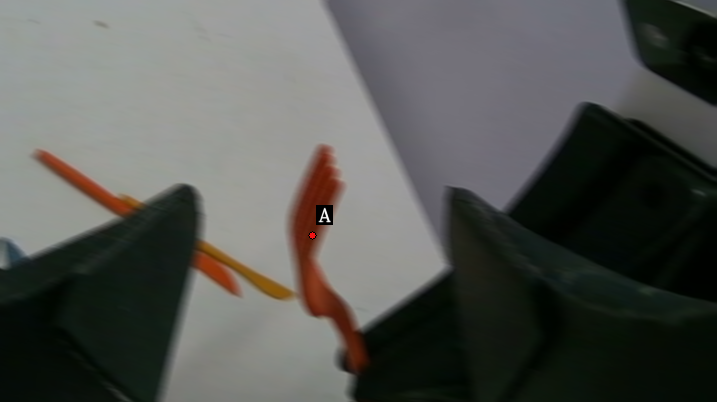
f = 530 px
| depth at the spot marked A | 14cm |
